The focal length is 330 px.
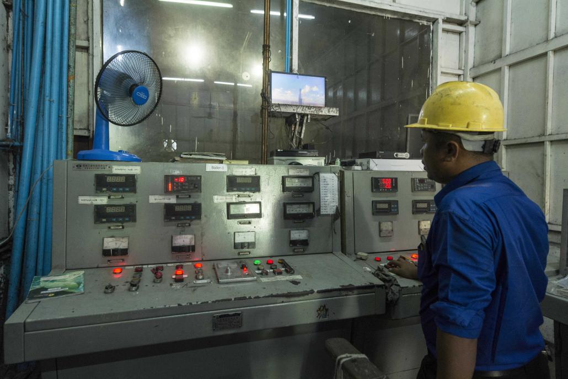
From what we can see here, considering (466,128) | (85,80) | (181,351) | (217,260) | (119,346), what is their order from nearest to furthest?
(466,128), (119,346), (181,351), (217,260), (85,80)

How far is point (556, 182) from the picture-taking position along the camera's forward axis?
2500mm

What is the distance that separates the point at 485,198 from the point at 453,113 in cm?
28

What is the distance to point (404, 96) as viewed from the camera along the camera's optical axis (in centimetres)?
308

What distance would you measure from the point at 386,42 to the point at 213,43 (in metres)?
1.61

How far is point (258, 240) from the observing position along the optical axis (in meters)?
1.64

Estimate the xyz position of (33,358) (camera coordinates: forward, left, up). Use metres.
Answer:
(1.00, 0.77, -0.52)

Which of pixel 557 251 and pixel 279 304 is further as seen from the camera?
pixel 557 251

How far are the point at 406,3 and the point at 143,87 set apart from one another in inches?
103

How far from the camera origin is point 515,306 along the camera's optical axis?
0.80 metres

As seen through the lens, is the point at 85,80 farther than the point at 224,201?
Yes

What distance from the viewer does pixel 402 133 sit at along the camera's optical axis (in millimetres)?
3047

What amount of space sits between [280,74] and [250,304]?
5.45ft

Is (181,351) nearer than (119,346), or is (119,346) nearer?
(119,346)

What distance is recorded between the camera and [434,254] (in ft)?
2.83

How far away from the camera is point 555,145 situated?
2.50 m

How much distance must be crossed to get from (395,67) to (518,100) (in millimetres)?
1067

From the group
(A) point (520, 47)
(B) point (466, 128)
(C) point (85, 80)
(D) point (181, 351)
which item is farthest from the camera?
(A) point (520, 47)

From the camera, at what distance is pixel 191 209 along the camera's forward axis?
1532 mm

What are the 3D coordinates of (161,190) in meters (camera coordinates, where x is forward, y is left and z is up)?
(1.51, 0.57, -0.01)

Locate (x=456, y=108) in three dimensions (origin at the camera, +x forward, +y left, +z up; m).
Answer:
(0.94, -0.50, 0.23)

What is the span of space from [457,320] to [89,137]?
240cm

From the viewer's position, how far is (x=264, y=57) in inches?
96.2
